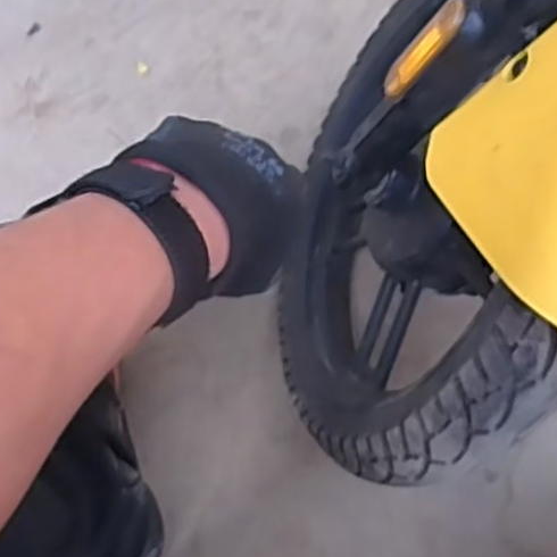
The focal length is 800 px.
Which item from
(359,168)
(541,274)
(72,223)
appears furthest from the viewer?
(359,168)

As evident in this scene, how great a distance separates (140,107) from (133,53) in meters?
0.056

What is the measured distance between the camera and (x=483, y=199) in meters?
0.406

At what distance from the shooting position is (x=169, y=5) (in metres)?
0.800

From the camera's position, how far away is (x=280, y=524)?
71.2cm

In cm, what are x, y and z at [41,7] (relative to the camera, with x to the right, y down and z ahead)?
(-23.7, -27.2, 78.1)

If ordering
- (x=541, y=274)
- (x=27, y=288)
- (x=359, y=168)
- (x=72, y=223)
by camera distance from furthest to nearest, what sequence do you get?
(x=359, y=168)
(x=541, y=274)
(x=72, y=223)
(x=27, y=288)

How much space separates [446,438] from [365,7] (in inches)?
20.01

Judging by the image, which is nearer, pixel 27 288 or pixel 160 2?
pixel 27 288

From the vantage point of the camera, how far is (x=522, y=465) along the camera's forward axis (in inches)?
29.18

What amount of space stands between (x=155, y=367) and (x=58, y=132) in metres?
0.249

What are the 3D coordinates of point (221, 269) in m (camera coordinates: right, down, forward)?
(-0.023, -0.003, 0.312)

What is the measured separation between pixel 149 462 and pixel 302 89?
1.260 ft

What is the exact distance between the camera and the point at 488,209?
400 millimetres

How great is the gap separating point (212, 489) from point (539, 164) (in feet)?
1.457

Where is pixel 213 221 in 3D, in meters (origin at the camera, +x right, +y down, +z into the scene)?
(-0.025, -0.022, 0.309)

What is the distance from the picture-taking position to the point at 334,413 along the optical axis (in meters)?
0.573

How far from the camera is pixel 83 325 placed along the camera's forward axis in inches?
9.48

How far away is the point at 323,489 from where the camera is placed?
71.8 centimetres

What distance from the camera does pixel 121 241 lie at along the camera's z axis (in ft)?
0.900

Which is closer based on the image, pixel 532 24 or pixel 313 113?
pixel 532 24

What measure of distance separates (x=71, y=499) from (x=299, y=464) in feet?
0.937

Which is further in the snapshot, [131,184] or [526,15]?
[526,15]
